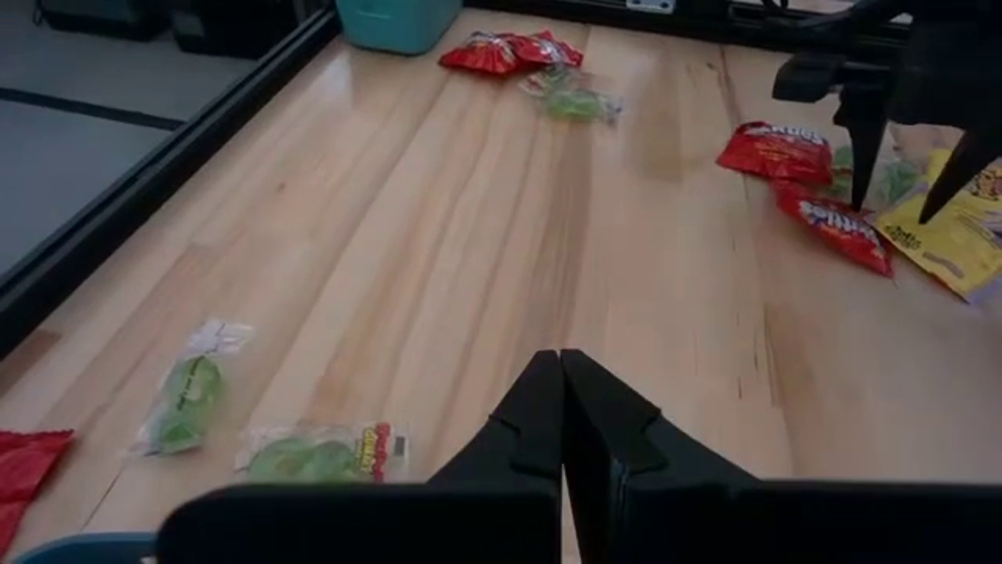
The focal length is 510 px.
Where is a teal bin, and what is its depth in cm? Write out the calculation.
Pixel: (398, 25)
Edge pixels: (343, 27), (446, 27)
Span in pixels = 446 - 343 = 103 px
Actual span ≈ 9.8 cm
Depth = focal length * actual span / span in pixels = 510 * 9.8 / 103 = 48.5 cm
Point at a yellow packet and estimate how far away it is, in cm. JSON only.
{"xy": [947, 245], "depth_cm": 33.5}
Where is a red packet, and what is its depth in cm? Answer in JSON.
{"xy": [774, 151], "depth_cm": 38.1}
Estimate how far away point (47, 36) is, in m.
2.164
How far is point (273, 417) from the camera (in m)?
0.238
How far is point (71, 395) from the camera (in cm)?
24.0
